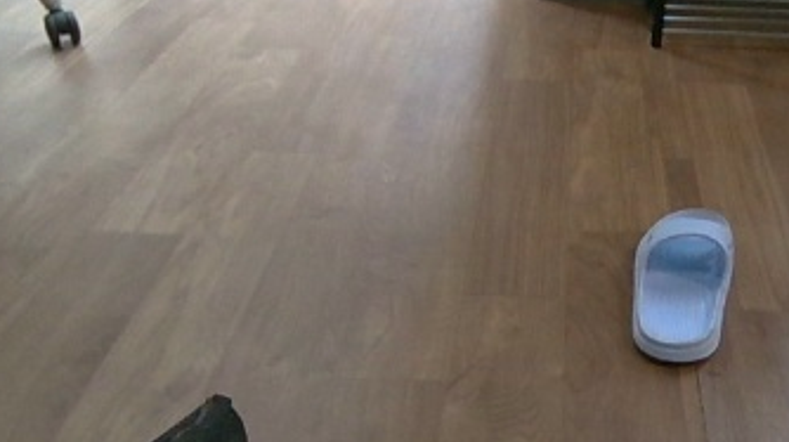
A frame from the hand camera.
Prompt: Of the two ends of the x-interval covering the slipper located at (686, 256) and the castor wheel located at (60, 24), which, left or right, is set by the slipper?
Response: Right.

Prompt: For a grab at the centre of this view, which way should the robot correct to get the slipper, left or right?
Response: Right.

Prompt: If every pixel's y were replaced by height minus y, which side would the castor wheel land on, left or right?
Response: Left.

Prompt: Sorting objects by depth in ascending order, with depth measured from the camera, which comes first, the castor wheel or the slipper?
Response: The slipper.

